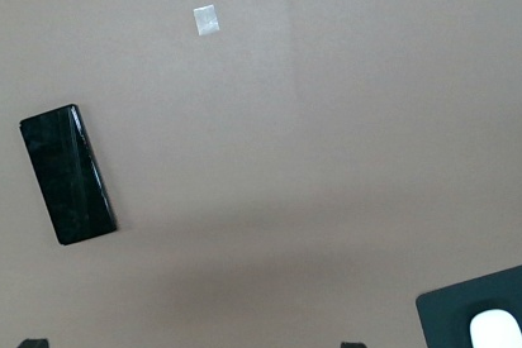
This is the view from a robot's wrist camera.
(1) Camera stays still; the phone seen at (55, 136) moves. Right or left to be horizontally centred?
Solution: right
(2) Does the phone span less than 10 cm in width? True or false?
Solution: true
